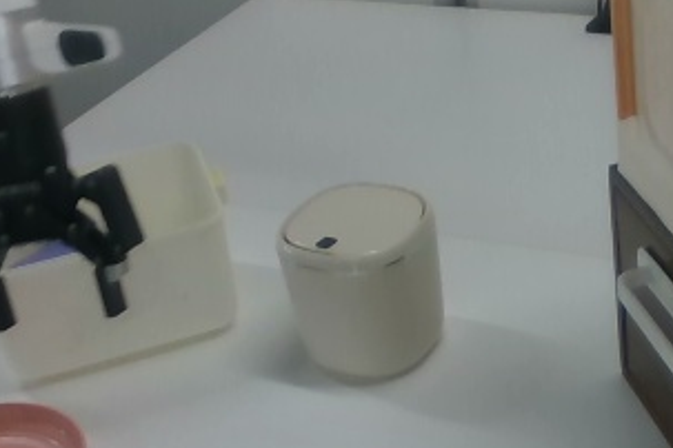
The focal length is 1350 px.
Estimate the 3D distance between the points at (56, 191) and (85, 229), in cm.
3.3
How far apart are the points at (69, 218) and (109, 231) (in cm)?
4.1
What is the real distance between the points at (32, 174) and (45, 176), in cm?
0.9
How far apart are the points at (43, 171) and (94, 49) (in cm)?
9.1
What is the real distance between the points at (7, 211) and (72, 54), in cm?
11.9
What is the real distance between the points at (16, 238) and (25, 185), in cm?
4.1
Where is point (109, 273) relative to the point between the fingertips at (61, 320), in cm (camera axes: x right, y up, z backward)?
4.2, 3.3, 3.1
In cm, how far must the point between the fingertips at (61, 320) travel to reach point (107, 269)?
6.3
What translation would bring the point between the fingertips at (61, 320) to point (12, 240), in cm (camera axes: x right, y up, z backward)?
-2.8, 5.6, 2.5
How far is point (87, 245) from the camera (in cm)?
93.2
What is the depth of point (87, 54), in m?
0.92
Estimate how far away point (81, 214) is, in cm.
95.3
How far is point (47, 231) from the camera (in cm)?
93.0
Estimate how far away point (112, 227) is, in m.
0.92
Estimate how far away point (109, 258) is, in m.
0.94
